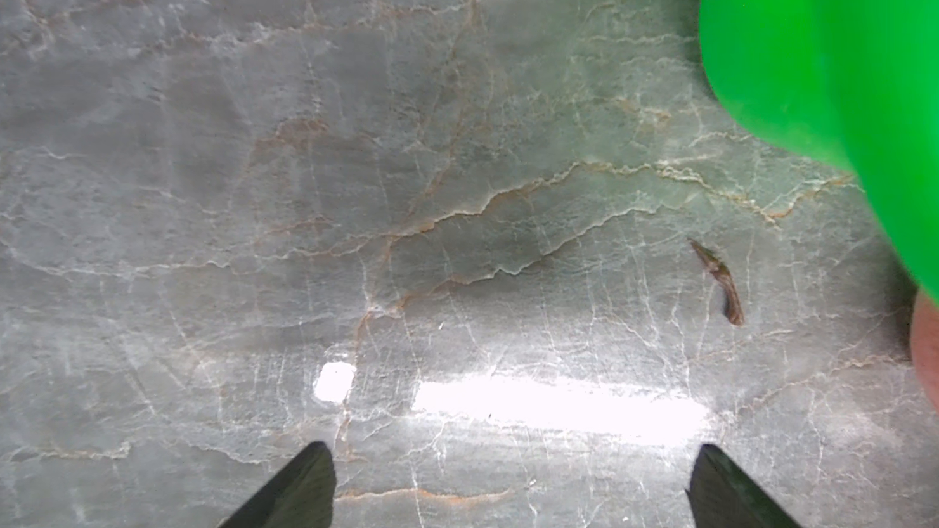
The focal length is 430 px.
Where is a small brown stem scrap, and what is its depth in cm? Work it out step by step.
Location: (714, 266)
Endpoints: (705, 248), (742, 324)
Apparent span = sqrt((742 - 705)^2 + (324 - 248)^2) = 85 px
Actual span ≈ 2.9 cm
Distance from the camera = focal length * actual span / apparent span = 430 * 2.9 / 85 = 14.7 cm
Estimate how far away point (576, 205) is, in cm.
13.5
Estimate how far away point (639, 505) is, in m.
0.155
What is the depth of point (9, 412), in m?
0.128
